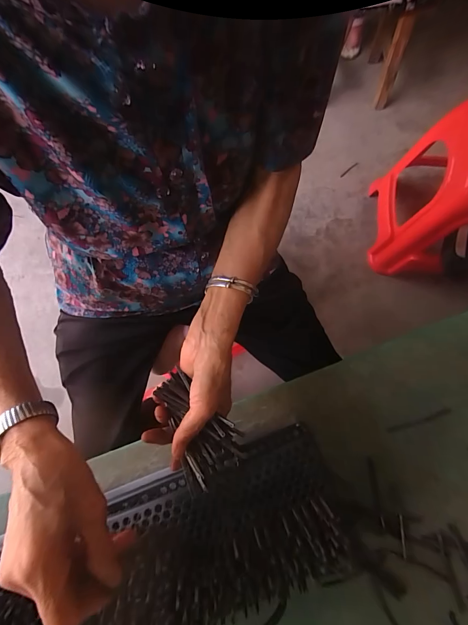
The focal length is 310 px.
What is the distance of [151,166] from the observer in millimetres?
267

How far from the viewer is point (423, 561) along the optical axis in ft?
1.34

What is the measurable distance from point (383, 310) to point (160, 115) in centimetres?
98.7

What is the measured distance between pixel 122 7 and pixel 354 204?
118.9 centimetres

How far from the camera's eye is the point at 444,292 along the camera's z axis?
3.260ft

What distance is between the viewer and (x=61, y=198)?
27.2 cm

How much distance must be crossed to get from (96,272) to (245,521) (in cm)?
35.0

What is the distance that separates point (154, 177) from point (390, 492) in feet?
1.64

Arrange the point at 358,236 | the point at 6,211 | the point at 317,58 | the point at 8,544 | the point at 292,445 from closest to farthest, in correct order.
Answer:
the point at 8,544, the point at 317,58, the point at 6,211, the point at 292,445, the point at 358,236

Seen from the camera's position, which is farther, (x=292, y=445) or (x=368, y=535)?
(x=368, y=535)

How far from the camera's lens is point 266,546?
1.055ft

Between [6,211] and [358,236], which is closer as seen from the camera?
[6,211]

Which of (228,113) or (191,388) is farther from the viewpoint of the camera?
(191,388)

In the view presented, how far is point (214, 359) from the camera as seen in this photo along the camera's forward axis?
1.019 feet

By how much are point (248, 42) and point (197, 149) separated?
8.3 cm

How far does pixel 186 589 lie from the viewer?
0.31 meters

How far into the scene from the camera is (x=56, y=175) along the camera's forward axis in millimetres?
251

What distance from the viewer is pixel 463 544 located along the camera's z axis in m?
0.41

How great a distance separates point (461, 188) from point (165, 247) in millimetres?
826

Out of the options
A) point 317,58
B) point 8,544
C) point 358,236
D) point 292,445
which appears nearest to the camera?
point 8,544

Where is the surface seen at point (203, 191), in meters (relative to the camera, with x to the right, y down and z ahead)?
(-0.032, -0.125, 0.316)

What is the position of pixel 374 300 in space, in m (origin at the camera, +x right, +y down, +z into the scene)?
(0.488, -0.043, 1.061)

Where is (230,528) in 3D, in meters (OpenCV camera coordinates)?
(-0.004, 0.234, 0.331)
